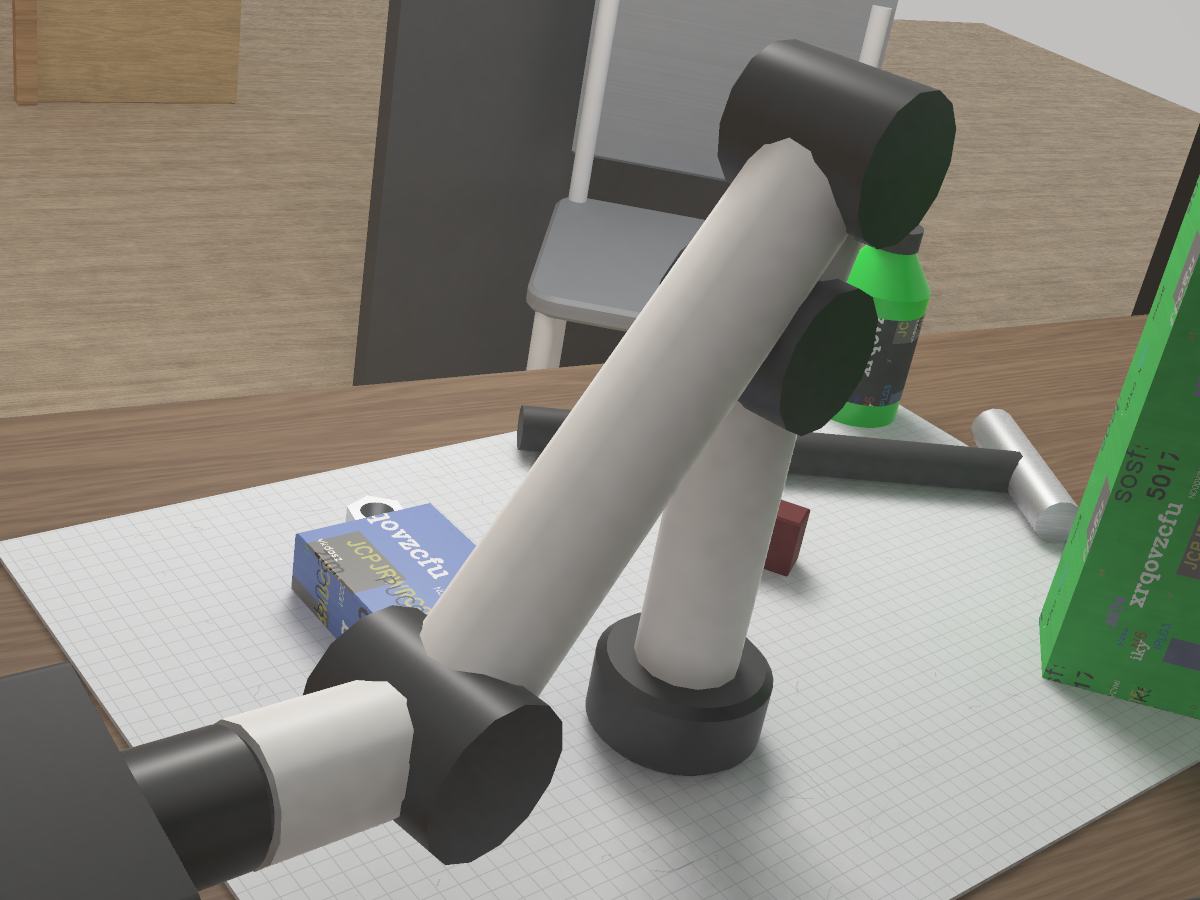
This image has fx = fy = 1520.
viewer distance to the surface at <1165, 769>:
26.5 inches
farther object (the surface at <707, 886> | the surface at <213, 182>):
the surface at <213, 182>
depth of the surface at <1007, 129>:
198.1 inches
nearest pick (the surface at <1159, 421>, the surface at <49, 77>):
the surface at <1159, 421>
the surface at <356, 565> camera range:
25.8 inches
distance between the surface at <1007, 129> and the surface at <1165, 769>:
183.2 inches
measured distance the surface at <1159, 421> to the surface at <707, 886>:
11.0 inches
